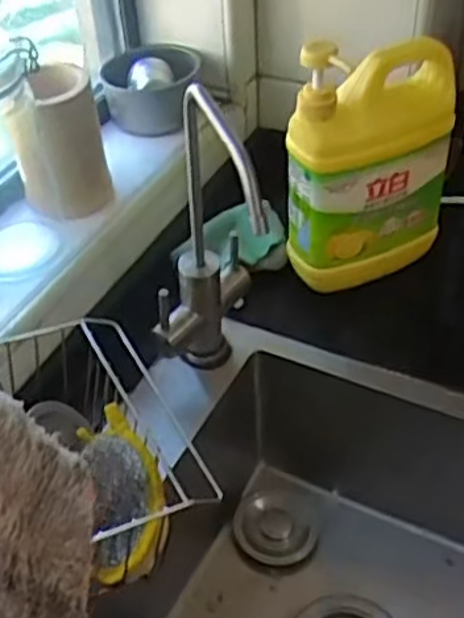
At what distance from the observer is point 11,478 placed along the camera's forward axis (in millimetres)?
273

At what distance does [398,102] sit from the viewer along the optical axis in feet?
2.271

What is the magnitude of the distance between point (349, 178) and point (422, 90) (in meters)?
0.103

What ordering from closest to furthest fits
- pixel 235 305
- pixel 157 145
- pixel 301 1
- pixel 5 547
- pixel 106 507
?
pixel 5 547, pixel 106 507, pixel 235 305, pixel 157 145, pixel 301 1

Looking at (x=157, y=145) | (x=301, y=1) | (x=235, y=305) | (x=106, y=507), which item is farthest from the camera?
(x=301, y=1)

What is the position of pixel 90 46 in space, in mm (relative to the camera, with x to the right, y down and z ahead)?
(-168, -311, 927)

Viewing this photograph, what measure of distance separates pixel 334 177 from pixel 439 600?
0.418 meters

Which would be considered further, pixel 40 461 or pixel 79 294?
pixel 79 294

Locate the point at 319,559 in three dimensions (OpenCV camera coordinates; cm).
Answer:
(8.5, 24.5, 77.3)

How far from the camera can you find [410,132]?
698 millimetres

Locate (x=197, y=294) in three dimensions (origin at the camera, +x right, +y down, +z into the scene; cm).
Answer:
(-3.0, -1.2, 67.3)

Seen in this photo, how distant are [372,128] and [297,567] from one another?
1.375ft

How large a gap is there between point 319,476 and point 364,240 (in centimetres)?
25.0

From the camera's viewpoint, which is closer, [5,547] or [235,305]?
[5,547]

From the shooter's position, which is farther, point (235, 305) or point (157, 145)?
point (157, 145)

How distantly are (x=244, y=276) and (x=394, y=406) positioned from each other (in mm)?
177

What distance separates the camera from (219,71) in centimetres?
87.8

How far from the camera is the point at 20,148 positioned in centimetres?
68.9

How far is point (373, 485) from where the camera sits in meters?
0.781

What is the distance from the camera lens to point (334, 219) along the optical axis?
2.334 ft

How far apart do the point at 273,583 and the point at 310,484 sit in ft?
0.369

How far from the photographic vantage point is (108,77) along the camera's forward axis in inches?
33.74

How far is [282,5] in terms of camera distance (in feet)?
4.299
